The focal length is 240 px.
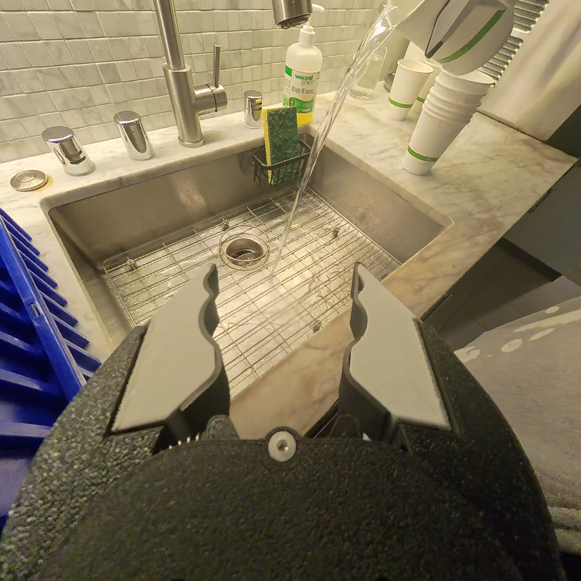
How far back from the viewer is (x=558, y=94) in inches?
25.73

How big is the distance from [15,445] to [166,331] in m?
0.093

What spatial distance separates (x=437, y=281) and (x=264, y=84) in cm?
61.2

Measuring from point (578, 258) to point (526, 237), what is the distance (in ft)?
0.921

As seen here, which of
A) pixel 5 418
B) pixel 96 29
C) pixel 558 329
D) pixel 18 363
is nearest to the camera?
pixel 5 418

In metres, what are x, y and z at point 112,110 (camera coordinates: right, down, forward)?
(-0.329, -0.332, 0.450)

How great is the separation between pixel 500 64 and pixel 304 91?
63.2 centimetres

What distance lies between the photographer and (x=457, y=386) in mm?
69

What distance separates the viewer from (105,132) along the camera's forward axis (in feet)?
1.525

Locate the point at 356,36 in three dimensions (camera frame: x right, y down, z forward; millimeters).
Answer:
(183, -698, 670)

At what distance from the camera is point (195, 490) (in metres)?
0.045

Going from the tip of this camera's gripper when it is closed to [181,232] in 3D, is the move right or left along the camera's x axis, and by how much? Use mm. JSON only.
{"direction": "left", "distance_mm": 261}

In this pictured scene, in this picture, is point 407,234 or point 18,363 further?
point 407,234

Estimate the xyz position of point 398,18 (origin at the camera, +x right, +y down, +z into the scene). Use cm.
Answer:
(10.7, -27.0, 24.2)

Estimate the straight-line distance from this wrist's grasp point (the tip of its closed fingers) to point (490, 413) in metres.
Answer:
0.113

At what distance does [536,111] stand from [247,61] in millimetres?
816

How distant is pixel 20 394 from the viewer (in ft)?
0.424

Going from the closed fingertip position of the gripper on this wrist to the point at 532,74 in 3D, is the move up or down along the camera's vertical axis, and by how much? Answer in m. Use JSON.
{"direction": "up", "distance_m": 0.580}

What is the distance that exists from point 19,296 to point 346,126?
711mm

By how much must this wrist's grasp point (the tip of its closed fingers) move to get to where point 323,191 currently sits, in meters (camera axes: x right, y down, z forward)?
(0.093, -0.268, 0.541)

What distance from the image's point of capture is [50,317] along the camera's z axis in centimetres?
18.2

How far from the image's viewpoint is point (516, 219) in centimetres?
49.3

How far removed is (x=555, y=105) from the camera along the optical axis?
667mm

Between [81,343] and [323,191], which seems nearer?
[81,343]

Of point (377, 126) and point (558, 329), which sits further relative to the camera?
point (377, 126)

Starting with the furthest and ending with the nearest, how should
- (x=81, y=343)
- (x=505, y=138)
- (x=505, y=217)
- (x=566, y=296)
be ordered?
(x=566, y=296)
(x=505, y=138)
(x=505, y=217)
(x=81, y=343)

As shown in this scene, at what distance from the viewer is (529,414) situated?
168 mm
